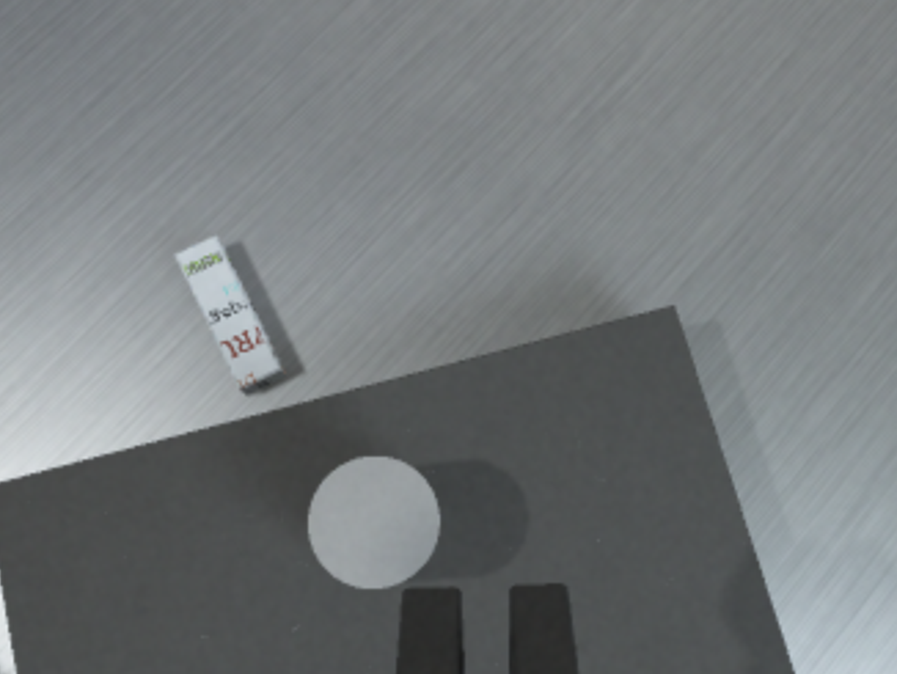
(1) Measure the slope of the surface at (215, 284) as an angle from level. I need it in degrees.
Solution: 1°
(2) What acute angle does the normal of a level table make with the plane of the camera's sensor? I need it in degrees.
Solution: 77°
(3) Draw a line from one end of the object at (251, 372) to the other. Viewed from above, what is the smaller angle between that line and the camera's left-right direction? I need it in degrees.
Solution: 63°
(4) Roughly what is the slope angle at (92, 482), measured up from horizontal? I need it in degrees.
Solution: 0°
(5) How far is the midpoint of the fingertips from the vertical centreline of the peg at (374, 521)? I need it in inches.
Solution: 1.2 inches
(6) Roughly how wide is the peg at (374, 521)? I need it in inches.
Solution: 1.2 inches
